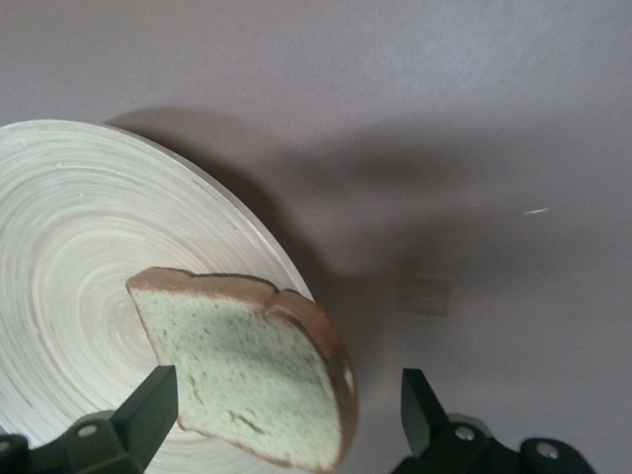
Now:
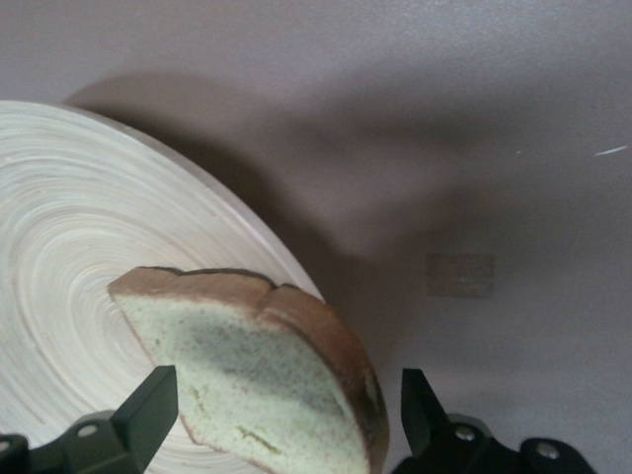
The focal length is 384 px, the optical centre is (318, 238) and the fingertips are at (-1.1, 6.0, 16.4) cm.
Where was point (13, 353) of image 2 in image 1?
[14, 336]
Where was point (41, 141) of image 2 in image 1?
[94, 155]
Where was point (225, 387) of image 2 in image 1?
[224, 373]
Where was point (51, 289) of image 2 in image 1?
[65, 281]
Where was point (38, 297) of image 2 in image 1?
[49, 287]
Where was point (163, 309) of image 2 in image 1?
[178, 303]
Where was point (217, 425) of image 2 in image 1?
[209, 410]
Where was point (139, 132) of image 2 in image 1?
[181, 157]
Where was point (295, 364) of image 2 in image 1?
[291, 352]
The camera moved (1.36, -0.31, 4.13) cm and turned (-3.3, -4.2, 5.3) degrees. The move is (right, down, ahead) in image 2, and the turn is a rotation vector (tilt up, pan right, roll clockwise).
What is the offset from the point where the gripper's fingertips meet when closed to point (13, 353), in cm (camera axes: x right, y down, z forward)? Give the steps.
Match in image 1: (14, 336)
Lens distortion: small
Corrected for the turn = (14, 336) rotated by (3.3, 4.2, -5.3) degrees = (70, 333)
Shift in x = 70 - 13 = 57 px
Pixels from centre = 70 - 318 = -248 px
Depth = (focal length · move right - pixels from centre · move ahead) / shift = (384 · 1.36 - (-248) · 4.13) / 57 = (522.24 - (-1024.24)) / 57 = 1546.48 / 57 = 27.1 cm
Right of the camera ≈ -21.9 cm
Down from the camera ≈ 8.2 cm
Offset = (right, down, depth) - fingertips = (-21.9, 8.2, 27.1) - (-1.1, 6.0, 16.4) = (-20.8, 2.2, 10.7) cm
Would the fingertips close on that exact spot? no
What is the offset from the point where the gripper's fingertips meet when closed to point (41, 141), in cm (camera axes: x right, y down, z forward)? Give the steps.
Match in image 1: (94, 155)
Lens distortion: small
Corrected for the turn = (94, 155) rotated by (3.3, 4.2, -5.3) degrees = (120, 155)
Shift in x = 120 - 41 = 79 px
Pixels from centre = 120 - 318 = -198 px
Depth = (focal length · move right - pixels from centre · move ahead) / shift = (384 · 1.36 - (-198) · 4.13) / 79 = (522.24 - (-817.74)) / 79 = 1339.98 / 79 = 17.0 cm
Right of the camera ≈ -12.4 cm
Down from the camera ≈ -4.4 cm
Offset = (right, down, depth) - fingertips = (-12.4, -4.4, 17.0) - (-1.1, 6.0, 16.4) = (-11.3, -10.4, 0.6) cm
Would the fingertips close on that exact spot? no
